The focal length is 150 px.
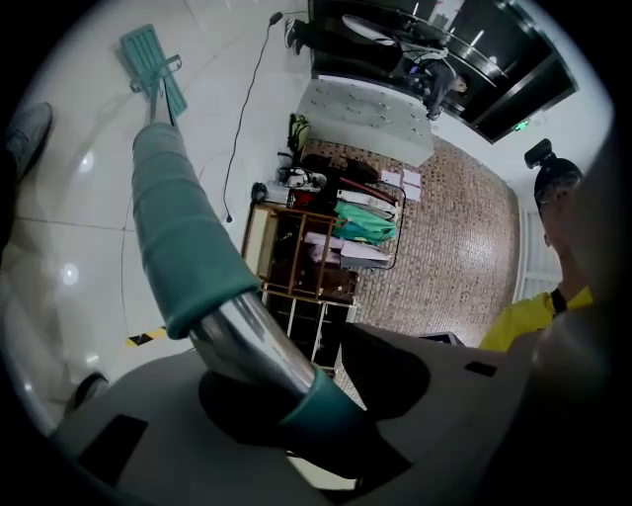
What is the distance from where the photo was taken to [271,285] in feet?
4.571

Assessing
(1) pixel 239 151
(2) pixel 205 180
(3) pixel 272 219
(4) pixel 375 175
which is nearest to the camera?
(2) pixel 205 180

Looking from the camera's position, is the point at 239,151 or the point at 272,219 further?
the point at 272,219

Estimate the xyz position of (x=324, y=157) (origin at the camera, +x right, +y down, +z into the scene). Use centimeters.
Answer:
(9.3, -113.0, 159.5)

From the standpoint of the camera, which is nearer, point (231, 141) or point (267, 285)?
point (231, 141)

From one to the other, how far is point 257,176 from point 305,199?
0.594 metres

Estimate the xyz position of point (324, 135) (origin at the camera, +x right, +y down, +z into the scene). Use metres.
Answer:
(0.115, -1.708, 1.851)

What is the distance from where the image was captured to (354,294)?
1472 millimetres

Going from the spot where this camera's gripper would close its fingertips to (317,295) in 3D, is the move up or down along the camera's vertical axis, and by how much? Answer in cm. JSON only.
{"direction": "down", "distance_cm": 28.4}

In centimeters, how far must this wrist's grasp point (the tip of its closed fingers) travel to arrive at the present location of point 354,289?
144.2

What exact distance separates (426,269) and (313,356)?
6.645ft

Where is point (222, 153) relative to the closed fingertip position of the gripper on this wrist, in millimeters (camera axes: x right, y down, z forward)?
(-550, -626, 575)

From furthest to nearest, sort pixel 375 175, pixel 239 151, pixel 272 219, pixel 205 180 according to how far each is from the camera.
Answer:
pixel 375 175, pixel 272 219, pixel 239 151, pixel 205 180

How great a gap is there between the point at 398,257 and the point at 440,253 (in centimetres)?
85.0

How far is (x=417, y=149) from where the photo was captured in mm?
1642

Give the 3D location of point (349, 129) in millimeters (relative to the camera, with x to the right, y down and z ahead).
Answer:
(438, -1655, 1652)

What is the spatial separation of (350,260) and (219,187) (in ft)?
4.145

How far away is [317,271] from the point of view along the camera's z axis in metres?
1.466

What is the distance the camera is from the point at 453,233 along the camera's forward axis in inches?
79.84

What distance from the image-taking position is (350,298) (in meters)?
1.463

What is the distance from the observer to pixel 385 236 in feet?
5.346

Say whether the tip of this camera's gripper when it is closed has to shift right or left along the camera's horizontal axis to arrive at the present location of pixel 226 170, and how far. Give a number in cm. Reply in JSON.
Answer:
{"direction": "left", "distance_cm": 55.8}

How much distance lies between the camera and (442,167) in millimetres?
2024

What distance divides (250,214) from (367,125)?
1.875m

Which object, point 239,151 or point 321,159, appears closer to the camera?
point 239,151

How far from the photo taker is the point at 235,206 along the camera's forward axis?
0.950 metres

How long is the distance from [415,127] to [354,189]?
158.6 centimetres
